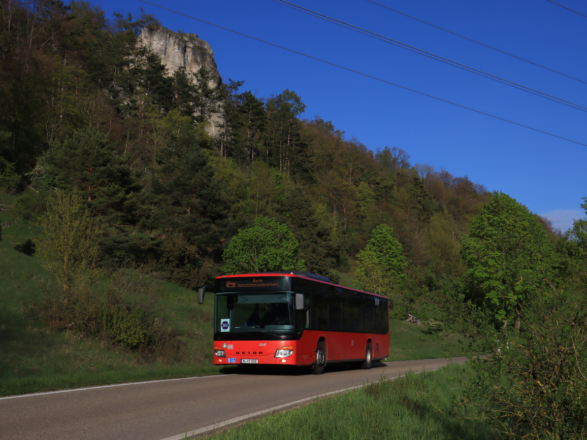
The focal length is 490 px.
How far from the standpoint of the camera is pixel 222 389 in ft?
37.4

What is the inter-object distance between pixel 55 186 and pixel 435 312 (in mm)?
47589

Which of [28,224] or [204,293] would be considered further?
[28,224]

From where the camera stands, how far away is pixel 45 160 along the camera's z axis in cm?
4807

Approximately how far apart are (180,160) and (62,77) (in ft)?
64.7

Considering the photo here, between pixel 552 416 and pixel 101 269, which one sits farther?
pixel 101 269

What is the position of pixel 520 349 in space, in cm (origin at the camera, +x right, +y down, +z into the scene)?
(251, 143, 538)

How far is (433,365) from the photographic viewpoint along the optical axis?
23645 millimetres

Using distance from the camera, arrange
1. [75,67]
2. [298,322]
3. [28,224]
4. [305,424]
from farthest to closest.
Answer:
[75,67] > [28,224] > [298,322] > [305,424]

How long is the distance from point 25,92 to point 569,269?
46002mm

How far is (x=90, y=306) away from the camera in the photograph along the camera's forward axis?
18.3 meters

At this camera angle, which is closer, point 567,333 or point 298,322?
point 567,333

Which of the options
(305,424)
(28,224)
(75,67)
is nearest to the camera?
(305,424)

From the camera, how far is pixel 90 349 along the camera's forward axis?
17081 mm

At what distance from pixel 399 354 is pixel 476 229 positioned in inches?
989

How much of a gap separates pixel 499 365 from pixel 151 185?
49.4m

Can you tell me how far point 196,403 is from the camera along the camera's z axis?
9.26 m

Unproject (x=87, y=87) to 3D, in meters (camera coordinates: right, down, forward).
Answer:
(-28.01, -18.06, 66.89)

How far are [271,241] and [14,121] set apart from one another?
24864mm

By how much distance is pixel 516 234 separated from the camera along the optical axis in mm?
8526

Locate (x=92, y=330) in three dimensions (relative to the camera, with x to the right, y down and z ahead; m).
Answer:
(-7.43, 4.08, 18.23)

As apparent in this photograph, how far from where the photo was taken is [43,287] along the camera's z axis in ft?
62.4

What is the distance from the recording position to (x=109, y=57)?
80295 millimetres
